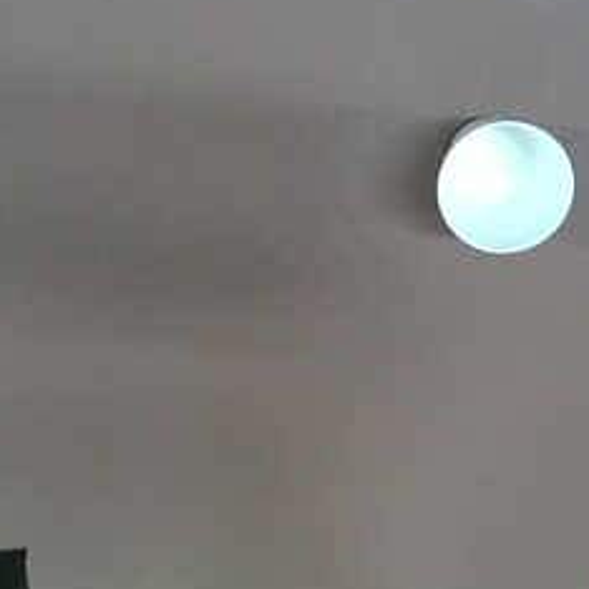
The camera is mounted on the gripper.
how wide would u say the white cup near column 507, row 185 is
7.8 cm wide.
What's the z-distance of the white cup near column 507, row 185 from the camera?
60.8 cm.
